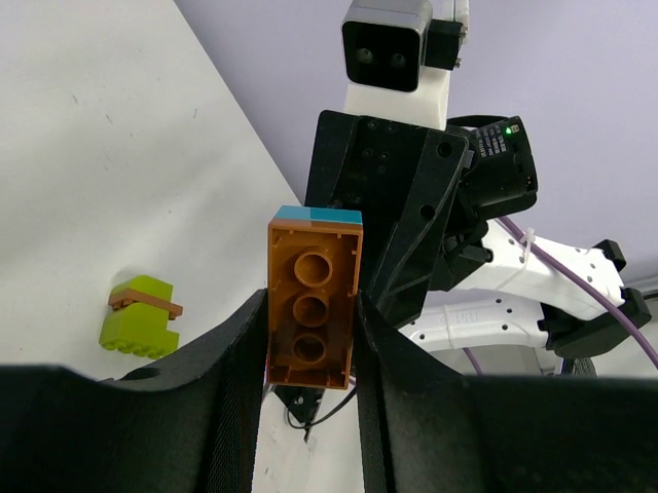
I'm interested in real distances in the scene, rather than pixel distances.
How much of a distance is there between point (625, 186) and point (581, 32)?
0.866 feet

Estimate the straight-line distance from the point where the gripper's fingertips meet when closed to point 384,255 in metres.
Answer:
0.05

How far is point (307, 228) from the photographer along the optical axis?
0.13m

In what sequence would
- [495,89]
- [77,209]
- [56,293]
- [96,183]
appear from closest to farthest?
[56,293] < [77,209] < [96,183] < [495,89]

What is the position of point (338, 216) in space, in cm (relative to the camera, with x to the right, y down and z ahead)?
(0.4, -1.2, 14.5)

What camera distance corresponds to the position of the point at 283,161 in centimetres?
75.9

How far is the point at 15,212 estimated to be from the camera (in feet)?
1.12

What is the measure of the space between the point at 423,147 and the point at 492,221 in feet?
0.69

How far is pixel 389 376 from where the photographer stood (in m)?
0.07

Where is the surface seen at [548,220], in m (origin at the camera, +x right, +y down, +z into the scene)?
(0.395, -0.052, 0.714)

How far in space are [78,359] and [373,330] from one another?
344 mm

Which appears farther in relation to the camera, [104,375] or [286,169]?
[286,169]

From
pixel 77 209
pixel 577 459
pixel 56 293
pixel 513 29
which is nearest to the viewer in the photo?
pixel 577 459

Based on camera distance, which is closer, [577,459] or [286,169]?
[577,459]

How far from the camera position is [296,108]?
27.34 inches

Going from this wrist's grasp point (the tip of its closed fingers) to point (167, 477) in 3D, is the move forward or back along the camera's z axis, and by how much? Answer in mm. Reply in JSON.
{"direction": "back", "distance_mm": 88}

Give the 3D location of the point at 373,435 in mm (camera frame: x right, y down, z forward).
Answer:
(9, 38, 82)

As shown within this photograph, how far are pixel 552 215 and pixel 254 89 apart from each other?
567 millimetres

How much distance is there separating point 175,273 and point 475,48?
1.710ft

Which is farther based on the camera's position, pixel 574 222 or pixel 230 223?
pixel 574 222

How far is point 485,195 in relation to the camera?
0.28m

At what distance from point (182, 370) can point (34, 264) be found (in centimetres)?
34.6

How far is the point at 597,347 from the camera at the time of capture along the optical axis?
45.5cm

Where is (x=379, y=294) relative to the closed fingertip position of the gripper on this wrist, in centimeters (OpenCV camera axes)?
(2.9, 0.3, 3.1)

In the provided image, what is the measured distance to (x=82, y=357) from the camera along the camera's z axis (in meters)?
0.35

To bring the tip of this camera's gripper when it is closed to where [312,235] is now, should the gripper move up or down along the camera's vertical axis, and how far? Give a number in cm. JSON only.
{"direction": "up", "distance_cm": 2.2}

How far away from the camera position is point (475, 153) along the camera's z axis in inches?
10.49
